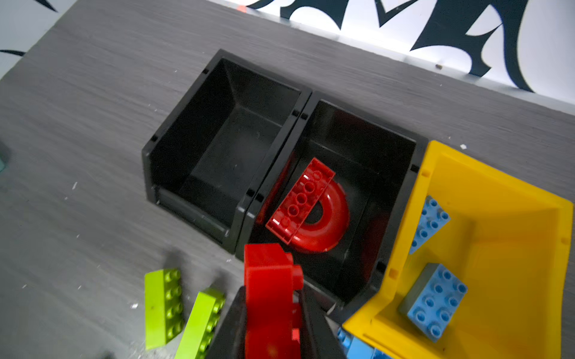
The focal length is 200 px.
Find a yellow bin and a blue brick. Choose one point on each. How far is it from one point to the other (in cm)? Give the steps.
Yellow bin: pixel (502, 244), depth ≈ 20.0 cm
Blue brick: pixel (430, 304), depth ≈ 19.8 cm
Offset across the image ≈ 9.1 cm
Depth offset = 20.0 − 19.8 = 0.2 cm
Distance = √(offset across the image² + depth offset²) = √(9.1² + 0.2²) = 9.1 cm
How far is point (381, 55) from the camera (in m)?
0.340
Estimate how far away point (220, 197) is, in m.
0.260
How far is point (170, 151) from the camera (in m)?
0.219
